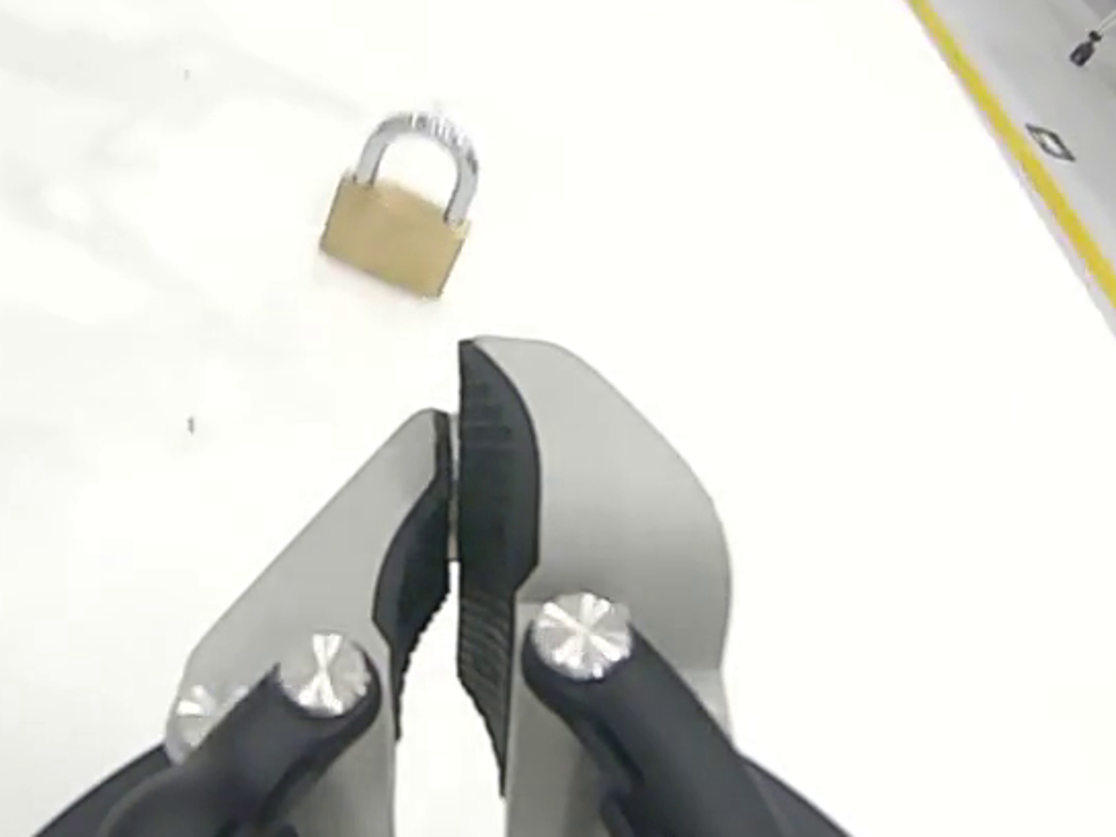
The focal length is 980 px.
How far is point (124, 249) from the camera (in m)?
0.309
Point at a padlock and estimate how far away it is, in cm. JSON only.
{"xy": [403, 216], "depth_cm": 31.5}
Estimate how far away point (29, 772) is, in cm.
21.1
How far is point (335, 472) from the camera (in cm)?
28.5
